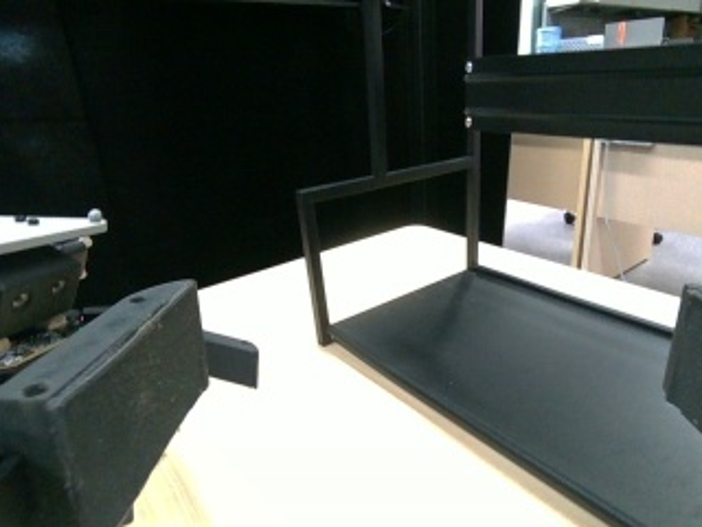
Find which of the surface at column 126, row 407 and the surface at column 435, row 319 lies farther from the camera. the surface at column 435, row 319
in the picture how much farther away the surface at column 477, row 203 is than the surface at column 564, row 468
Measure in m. about 0.196 metres
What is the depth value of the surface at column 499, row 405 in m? about 0.307 metres
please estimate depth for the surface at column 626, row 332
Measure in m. about 0.374 metres
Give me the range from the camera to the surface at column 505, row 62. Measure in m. about 0.382 metres
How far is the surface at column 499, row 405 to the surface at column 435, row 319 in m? about 0.120 metres
